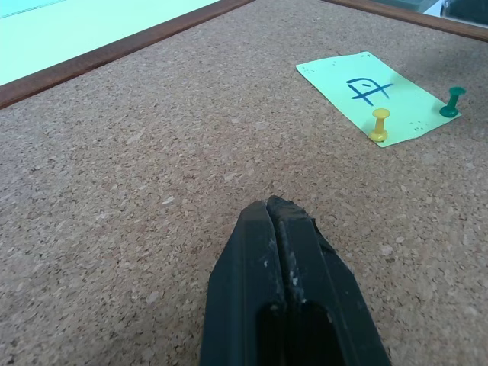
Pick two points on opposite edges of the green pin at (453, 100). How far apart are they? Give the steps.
True size ≈ 1.4 cm
Edges: (446, 116), (460, 87)
Size in the image = √((460 − 446)² + (116 − 87)²) = 32 px
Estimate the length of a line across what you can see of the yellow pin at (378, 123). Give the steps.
True size ≈ 1.4 cm
Edges: (377, 141), (380, 108)
Size in the image = √((380 − 377)² + (141 − 108)²) = 33 px
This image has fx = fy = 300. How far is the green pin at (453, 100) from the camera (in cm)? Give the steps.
Depth = focal length × true size / size in the image = 300 × 1.4 / 32 = 13.1 cm
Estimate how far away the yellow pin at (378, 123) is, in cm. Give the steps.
Depth = focal length × true size / size in the image = 300 × 1.4 / 33 = 12.7 cm
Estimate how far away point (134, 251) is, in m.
0.10
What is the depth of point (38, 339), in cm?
8.0
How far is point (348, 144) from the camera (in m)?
0.13
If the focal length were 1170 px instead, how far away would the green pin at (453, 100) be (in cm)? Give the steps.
Depth = focal length × true size / size in the image = 1170 × 1.4 / 32 = 51.2 cm
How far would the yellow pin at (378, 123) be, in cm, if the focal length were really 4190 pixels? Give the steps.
Depth = focal length × true size / size in the image = 4190 × 1.4 / 33 = 177.8 cm
